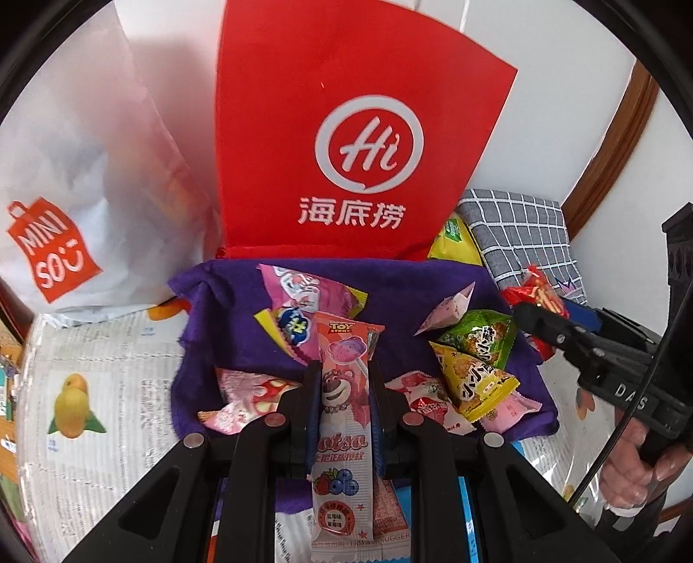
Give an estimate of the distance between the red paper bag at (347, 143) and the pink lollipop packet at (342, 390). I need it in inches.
approximately 6.4 inches
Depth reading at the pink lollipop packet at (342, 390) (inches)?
approximately 4.1 inches
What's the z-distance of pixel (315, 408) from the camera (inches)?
approximately 3.5 inches
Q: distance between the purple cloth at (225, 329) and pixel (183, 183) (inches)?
approximately 5.4 inches
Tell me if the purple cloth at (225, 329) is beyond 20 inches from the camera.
no
